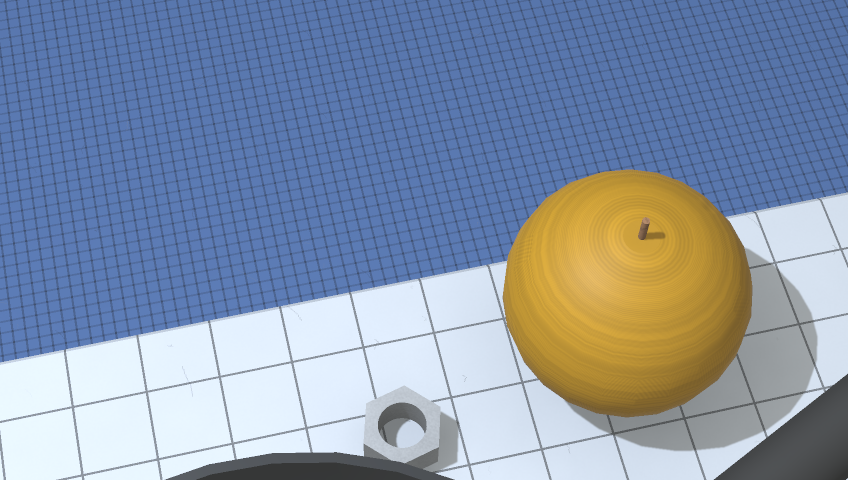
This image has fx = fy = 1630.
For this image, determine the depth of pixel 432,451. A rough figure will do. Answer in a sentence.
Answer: The z-distance from the camera to pixel 432,451 is 56 centimeters.
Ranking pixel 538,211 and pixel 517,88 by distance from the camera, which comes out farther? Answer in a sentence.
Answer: Out of pixel 538,211 and pixel 517,88, the one further from the camera is pixel 517,88.
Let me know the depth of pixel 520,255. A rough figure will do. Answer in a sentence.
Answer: Relative to the camera, pixel 520,255 sits at a depth of 54 centimeters.
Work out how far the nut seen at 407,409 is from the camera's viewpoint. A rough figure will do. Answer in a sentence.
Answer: The depth of the nut seen at 407,409 is 57 centimeters.
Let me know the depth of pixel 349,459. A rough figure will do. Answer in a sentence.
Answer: Pixel 349,459 has a depth from the camera of 44 centimeters.
